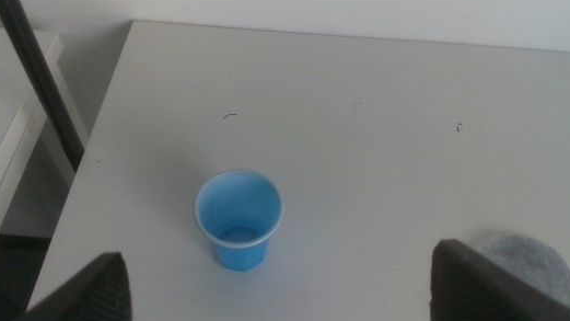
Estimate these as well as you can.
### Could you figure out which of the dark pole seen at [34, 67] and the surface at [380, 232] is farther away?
surface at [380, 232]

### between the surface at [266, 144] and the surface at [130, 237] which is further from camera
surface at [266, 144]

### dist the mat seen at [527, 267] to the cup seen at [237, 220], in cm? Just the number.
26.8

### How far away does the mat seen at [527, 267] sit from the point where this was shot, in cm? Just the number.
46.2

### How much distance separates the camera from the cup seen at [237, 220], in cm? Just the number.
46.7

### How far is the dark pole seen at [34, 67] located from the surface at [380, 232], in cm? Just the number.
34.5

